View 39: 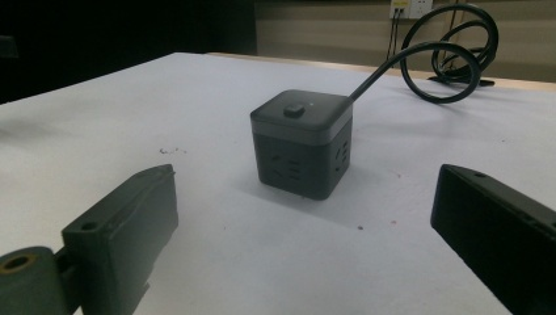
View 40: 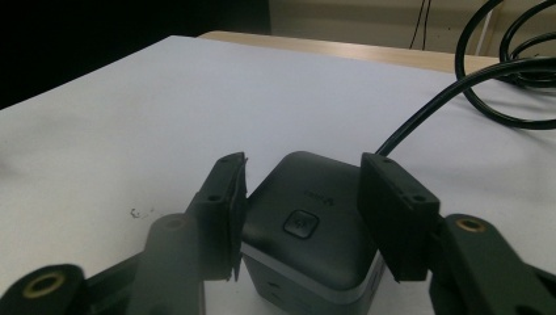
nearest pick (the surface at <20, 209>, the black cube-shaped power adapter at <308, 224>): the black cube-shaped power adapter at <308, 224>
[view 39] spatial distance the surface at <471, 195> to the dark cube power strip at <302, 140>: 4.7 inches
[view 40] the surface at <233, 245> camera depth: 3.2 inches
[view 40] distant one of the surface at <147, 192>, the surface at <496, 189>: the surface at <147, 192>
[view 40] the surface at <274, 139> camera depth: 10.1 inches
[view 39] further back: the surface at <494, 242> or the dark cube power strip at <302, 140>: the dark cube power strip at <302, 140>
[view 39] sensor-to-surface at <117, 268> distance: 2.5 inches
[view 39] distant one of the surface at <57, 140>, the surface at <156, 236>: the surface at <57, 140>
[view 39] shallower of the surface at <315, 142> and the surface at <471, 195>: the surface at <471, 195>
